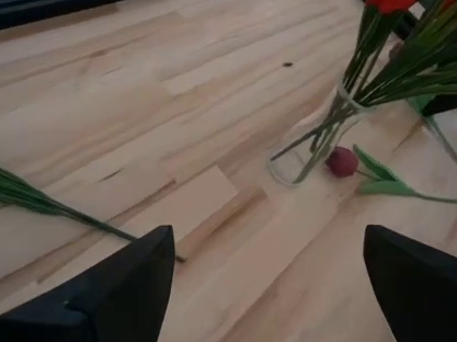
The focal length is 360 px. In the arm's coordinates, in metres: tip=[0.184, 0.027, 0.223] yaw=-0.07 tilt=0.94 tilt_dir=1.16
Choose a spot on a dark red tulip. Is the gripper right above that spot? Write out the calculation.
Dark red tulip: at (343, 161)
Where the gripper would land: (133, 329)
Error right in the picture ≈ 0.225 m
Error up in the picture ≈ 0.206 m
Picture right, in the arm's axes = (cos(yaw), sin(yaw)) = (cos(-0.07), sin(-0.07)) = (0.998, -0.070)
Picture up, in the arm's axes = (-sin(yaw), cos(yaw)) = (0.070, 0.998)
Move = error right × picture right + error up × picture up = 0.225 × (0.998, -0.070) + 0.206 × (0.070, 0.998) = (0.239, 0.190) m
Goal = tip + move = (0.184, 0.027) + (0.239, 0.190) = (0.423, 0.217) m
Distance to move = √(0.239² + 0.190²) = 0.305 m
Lined up (within 0.02 m)? 0.305 ≥ 0.02, so no
